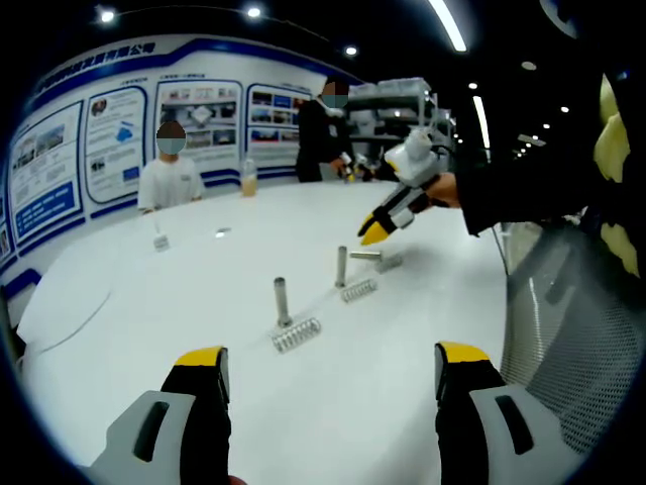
Operator: Point (291, 67) is how far from the camera? Measure in mm.
Robot: 1957 millimetres.
Operator: Give me the depth of point (413, 290). Measure in mm.
Robot: 290 millimetres.
Operator: Please tell me the depth of point (359, 86) as seen from the camera. Measure in mm.
Robot: 2205 millimetres.
Operator: what is distance between point (406, 400) and point (423, 346)
Measure in mm.
Robot: 71 millimetres.
Operator: Point (237, 276) and point (304, 325): which of them is farther from the lens?
Robot: Point (237, 276).
Operator: Estimate the true distance between point (291, 67) and point (237, 276). Measure in mm.
Robot: 2858 millimetres.
Operator: Which is the far one, point (423, 346) or point (406, 400)?
Robot: Point (423, 346).
